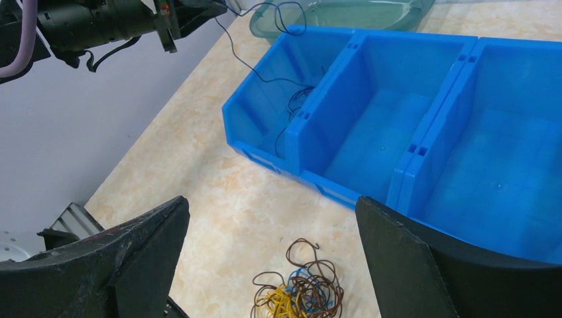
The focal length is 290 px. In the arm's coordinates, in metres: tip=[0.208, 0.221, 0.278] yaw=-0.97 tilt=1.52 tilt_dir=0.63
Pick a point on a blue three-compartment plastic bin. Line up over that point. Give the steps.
Blue three-compartment plastic bin: at (410, 118)
Where the gripper would land: (363, 299)
Error right in the picture ~ 0.117 m
Error up in the picture ~ 0.246 m
Picture right, in the arm's axes = (cos(yaw), sin(yaw)) = (cos(-0.97), sin(-0.97)) = (0.565, -0.825)
Picture up, in the arm's axes = (-sin(yaw), cos(yaw)) = (0.825, 0.565)
Move = error right * picture right + error up * picture up = 0.117 * (0.565, -0.825) + 0.246 * (0.825, 0.565) = (0.269, 0.042) m
Goal = tip + move = (0.208, 0.221) + (0.269, 0.042) = (0.477, 0.263) m
Distance to move = sqrt(0.269**2 + 0.042**2) = 0.272 m
Already lined up (within 0.02 m)? 0.272 >= 0.02, so no
